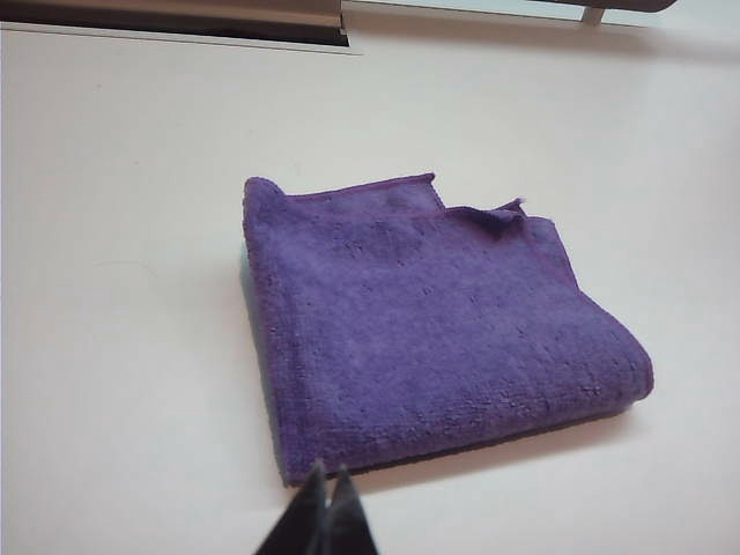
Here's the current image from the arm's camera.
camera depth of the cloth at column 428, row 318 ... 9.5 in
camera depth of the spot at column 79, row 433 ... 7.7 in
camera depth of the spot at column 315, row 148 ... 14.2 in
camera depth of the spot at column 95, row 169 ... 12.3 in
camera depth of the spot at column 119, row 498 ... 7.1 in
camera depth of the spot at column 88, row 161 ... 12.5 in
